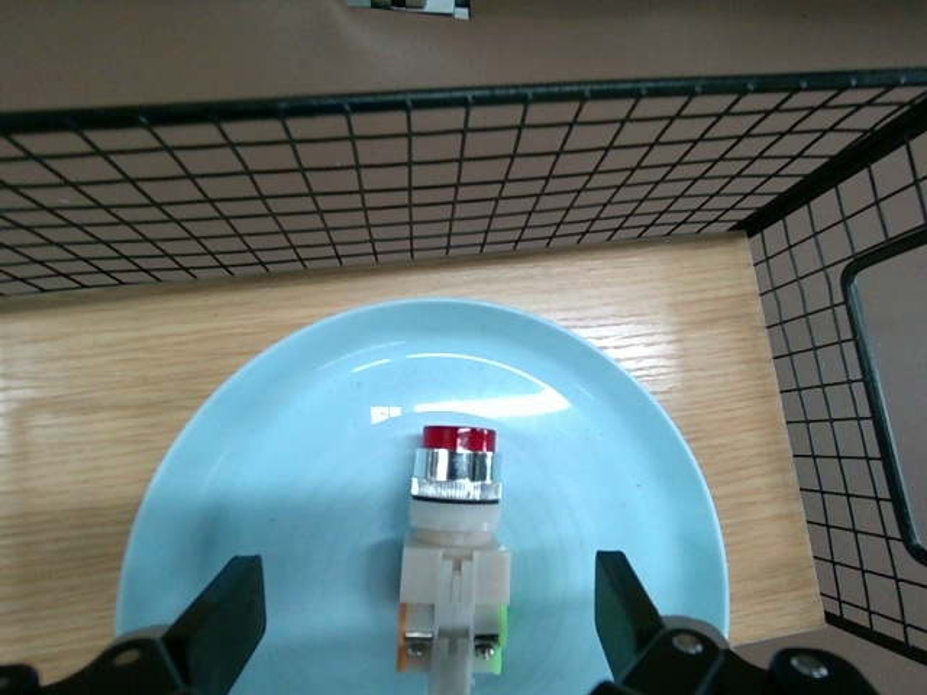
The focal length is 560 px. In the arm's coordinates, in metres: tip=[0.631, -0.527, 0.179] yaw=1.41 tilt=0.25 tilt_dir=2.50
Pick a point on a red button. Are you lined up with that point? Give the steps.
Red button: at (455, 550)
Spot straight below the gripper: (432, 565)
Offset right in the picture ≈ 0.006 m
Offset up in the picture ≈ 0.004 m
Picture right, in the arm's axes = (cos(yaw), sin(yaw)) = (cos(1.41), sin(1.41)) = (0.160, 0.987)
Picture up, in the arm's axes = (-sin(yaw), cos(yaw)) = (-0.987, 0.160)
Move = offset right · picture right + offset up · picture up = 0.006 · (0.160, 0.987) + 0.004 · (-0.987, 0.160) = (-0.003, 0.007) m
New position = tip + move = (0.631, -0.527) + (-0.003, 0.007) = (0.628, -0.520) m
Distance to move = √((-0.003)² + 0.007²) = 0.008 m
Lined up (within 0.02 m)? 0.008 < 0.02, so yes
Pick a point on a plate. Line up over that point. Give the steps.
Plate: at (288, 465)
Spot straight below the gripper: (432, 565)
Offset right in the picture ≈ -0.046 m
Offset up in the picture ≈ 0.029 m
Picture right, in the arm's axes = (cos(yaw), sin(yaw)) = (cos(1.41), sin(1.41)) = (0.160, 0.987)
Picture up, in the arm's axes = (-sin(yaw), cos(yaw)) = (-0.987, 0.160)
Move = offset right · picture right + offset up · picture up = -0.046 · (0.160, 0.987) + 0.029 · (-0.987, 0.160) = (-0.036, -0.041) m
New position = tip + move = (0.631, -0.527) + (-0.036, -0.041) = (0.595, -0.568) m
Distance to move = √((-0.036)² + (-0.041)²) = 0.055 m
Already lined up (within 0.02 m)? 0.055 ≥ 0.02, so no
